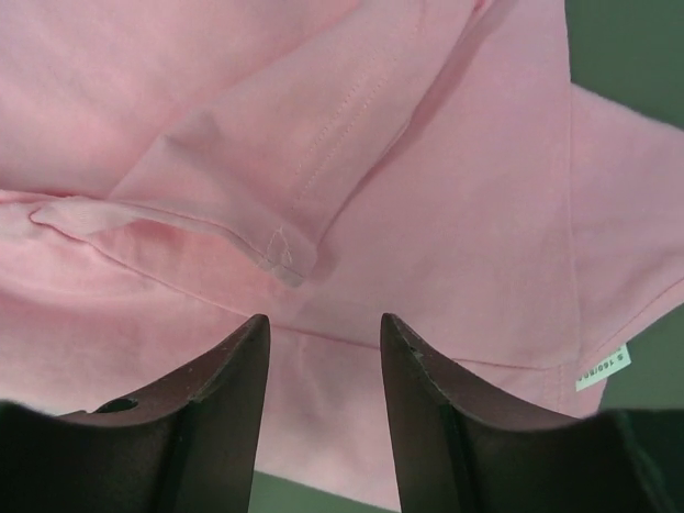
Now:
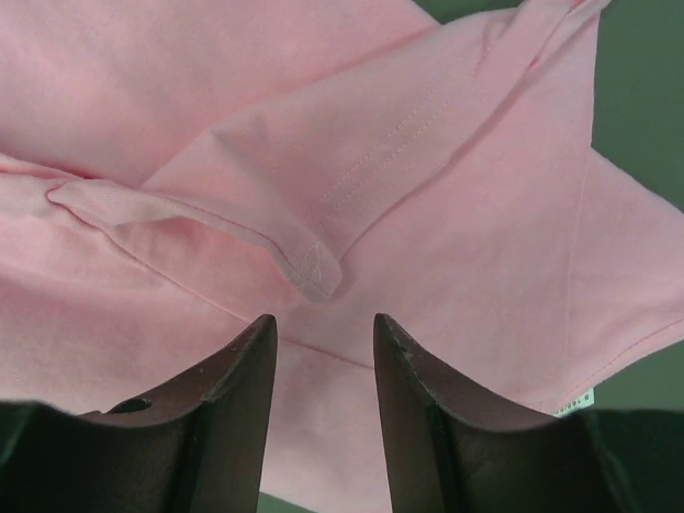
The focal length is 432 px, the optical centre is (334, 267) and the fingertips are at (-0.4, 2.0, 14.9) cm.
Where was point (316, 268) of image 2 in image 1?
[284, 252]
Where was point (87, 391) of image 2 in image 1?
[95, 391]
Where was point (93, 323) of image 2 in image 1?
[98, 329]
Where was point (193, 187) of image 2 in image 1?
[153, 190]
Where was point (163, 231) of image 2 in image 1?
[144, 236]
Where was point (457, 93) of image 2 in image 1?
[401, 55]
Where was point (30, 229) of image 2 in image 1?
[32, 251]
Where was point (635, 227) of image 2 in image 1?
[639, 162]
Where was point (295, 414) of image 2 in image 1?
[294, 398]
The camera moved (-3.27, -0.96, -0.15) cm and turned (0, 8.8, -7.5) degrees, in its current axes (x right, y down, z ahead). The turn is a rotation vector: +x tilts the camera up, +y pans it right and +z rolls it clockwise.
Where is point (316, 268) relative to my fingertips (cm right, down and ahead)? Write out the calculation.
Same point in image 1: (284, 252)
Lens distortion: small
Corrected for the turn = (284, 252) rotated by (0, -8.8, 7.5) degrees = (218, 241)
Parallax in x = 218 - 316 = -98 px
Pixels from centre = 218 - 334 = -116 px
Depth = (focal length * move right - pixels from centre * move ahead) / parallax = (432 * (-3.27) - (-116) * (-0.15)) / (-98) = (-1412.64 - 17.4) / (-98) = -1430.04 / (-98) = 14.6 cm
Right of the camera = (x - centre x) * depth / focal length = (316 - 334) * 14.6 / 432 = -0.6 cm
Down from the camera = (y - centre y) * depth / focal length = (268 - 267) * 14.6 / 432 = 0.0 cm
Offset = (right, down, depth) - fingertips = (-0.6, 0.0, 14.6) - (-0.4, 2.0, 14.9) = (-0.2, -2.0, -0.3) cm
Is that point where the fingertips would close? maybe
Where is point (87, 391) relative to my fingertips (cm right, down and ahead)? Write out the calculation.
Same point in image 1: (95, 391)
Lens distortion: small
Corrected for the turn = (95, 391) rotated by (0, -8.8, 7.5) degrees = (-17, 364)
Parallax in x = -17 - 87 = -104 px
Pixels from centre = -17 - 334 = -351 px
Depth = (focal length * move right - pixels from centre * move ahead) / parallax = (432 * (-3.27) - (-351) * (-0.15)) / (-104) = (-1412.64 - 52.65) / (-104) = -1465.29 / (-104) = 14.1 cm
Right of the camera = (x - centre x) * depth / focal length = (87 - 334) * 14.1 / 432 = -8.1 cm
Down from the camera = (y - centre y) * depth / focal length = (391 - 267) * 14.1 / 432 = 4.0 cm
Offset = (right, down, depth) - fingertips = (-8.1, 4.0, 14.1) - (-0.4, 2.0, 14.9) = (-7.7, 2.0, -0.8) cm
Is that point where the fingertips would close? no
